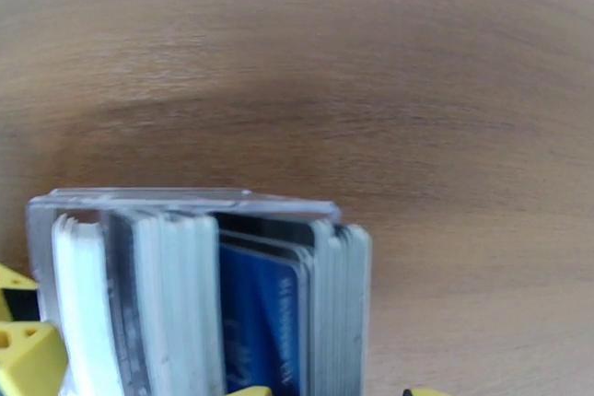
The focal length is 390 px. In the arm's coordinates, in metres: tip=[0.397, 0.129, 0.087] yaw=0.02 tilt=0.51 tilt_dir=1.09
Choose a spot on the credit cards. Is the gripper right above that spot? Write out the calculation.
Credit cards: at (267, 327)
Spot straight below the gripper: (360, 388)
Gap right in the picture: about -0.023 m
Gap up in the picture: about 0.017 m
Picture right, in the arm's axes = (cos(yaw), sin(yaw)) = (cos(0.02), sin(0.02)) = (1.000, 0.020)
Picture up, in the arm's axes = (-sin(yaw), cos(yaw)) = (-0.020, 1.000)
Move = gap right * picture right + gap up * picture up = -0.023 * (1.000, 0.020) + 0.017 * (-0.020, 1.000) = (-0.023, 0.017) m
Goal = tip + move = (0.397, 0.129) + (-0.023, 0.017) = (0.374, 0.146) m
Length of the move = sqrt((-0.023)^2 + 0.017^2) = 0.029 m
Lined up (within 0.02 m)? 0.029 >= 0.02, so no
